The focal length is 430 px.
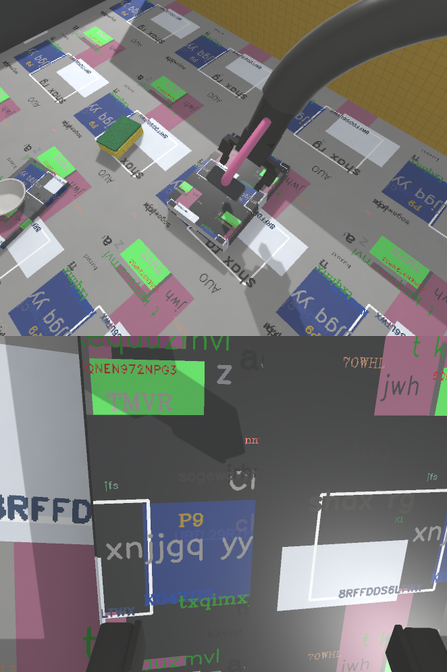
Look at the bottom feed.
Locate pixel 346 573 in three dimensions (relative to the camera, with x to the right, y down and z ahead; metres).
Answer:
(0.051, 0.029, 0.178)

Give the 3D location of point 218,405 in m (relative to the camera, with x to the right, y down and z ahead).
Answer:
(-0.002, -0.033, 0.144)

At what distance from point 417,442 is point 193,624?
0.369 ft

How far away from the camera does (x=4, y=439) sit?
0.167 metres

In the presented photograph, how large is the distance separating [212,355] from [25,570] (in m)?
0.123

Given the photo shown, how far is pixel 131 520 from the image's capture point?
0.498 ft

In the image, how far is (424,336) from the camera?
0.150 m

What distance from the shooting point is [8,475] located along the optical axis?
17.2 cm

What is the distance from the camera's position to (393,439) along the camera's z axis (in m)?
0.161

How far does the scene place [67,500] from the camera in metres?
0.180

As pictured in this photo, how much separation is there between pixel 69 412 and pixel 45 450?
18mm

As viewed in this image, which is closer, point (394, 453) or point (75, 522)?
point (394, 453)

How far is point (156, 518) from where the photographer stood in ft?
0.503

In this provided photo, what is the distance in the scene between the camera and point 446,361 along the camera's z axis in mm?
155

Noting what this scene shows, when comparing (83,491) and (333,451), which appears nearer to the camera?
(333,451)

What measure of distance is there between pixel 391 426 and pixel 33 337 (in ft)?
0.449

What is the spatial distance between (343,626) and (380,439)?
0.082m

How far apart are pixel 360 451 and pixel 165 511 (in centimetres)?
7.6

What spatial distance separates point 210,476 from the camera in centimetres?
15.2

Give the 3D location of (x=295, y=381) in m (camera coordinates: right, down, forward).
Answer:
(0.025, -0.042, 0.147)
